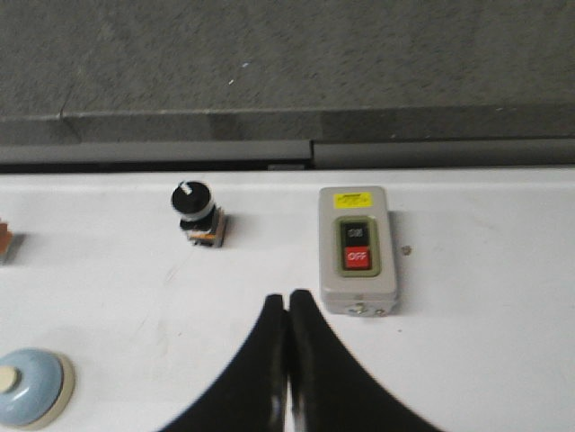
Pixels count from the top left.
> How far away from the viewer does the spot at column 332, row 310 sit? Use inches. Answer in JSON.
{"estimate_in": 14.1}
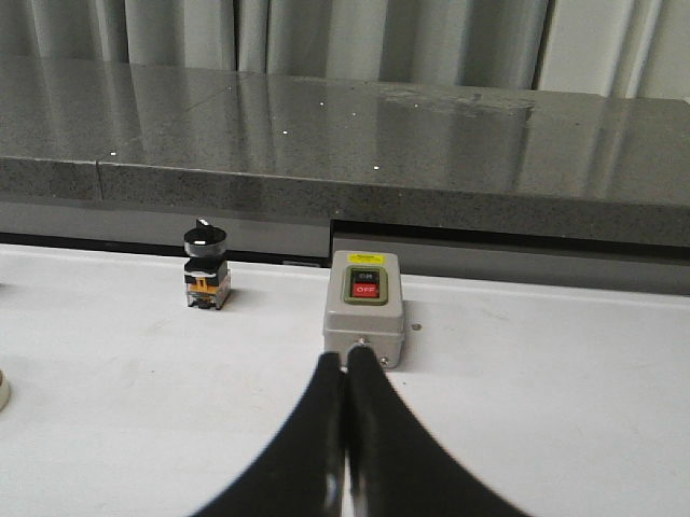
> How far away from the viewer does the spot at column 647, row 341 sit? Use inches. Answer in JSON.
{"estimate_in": 17.7}
